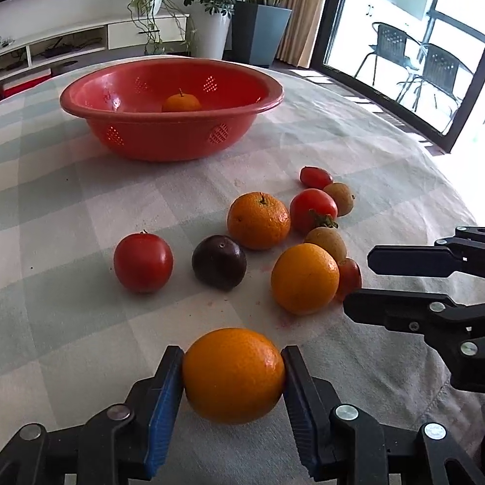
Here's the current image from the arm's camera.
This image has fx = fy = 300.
Rotating the image by a half turn, which half holds the red bowl near (119, 99), left or right? Format: JSON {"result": "right"}
If the red bowl near (119, 99) swapped spots with whatever lies at the centre of the frame, would the centre item head left or right? Format: JSON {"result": "left"}
